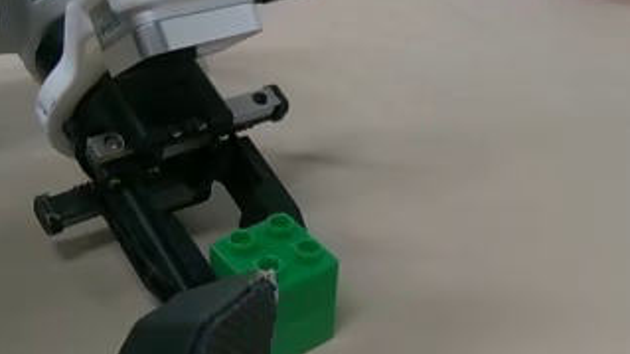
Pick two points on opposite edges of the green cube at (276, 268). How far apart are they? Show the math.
Actual size ≈ 4.6 cm
Endpoints: (251, 225), (321, 343)
Size in the image = sqrt((321 - 251)^2 + (343 - 225)^2) = 137 px
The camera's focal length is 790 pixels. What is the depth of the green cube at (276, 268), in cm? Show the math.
Depth = focal length * actual size / size in the image = 790 * 4.6 / 137 = 26.5 cm
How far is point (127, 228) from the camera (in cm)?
26.3
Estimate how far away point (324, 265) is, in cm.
25.5
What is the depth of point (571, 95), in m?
0.45
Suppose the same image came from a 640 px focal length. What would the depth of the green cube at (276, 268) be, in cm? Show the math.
Depth = focal length * actual size / size in the image = 640 * 4.6 / 137 = 21.5 cm
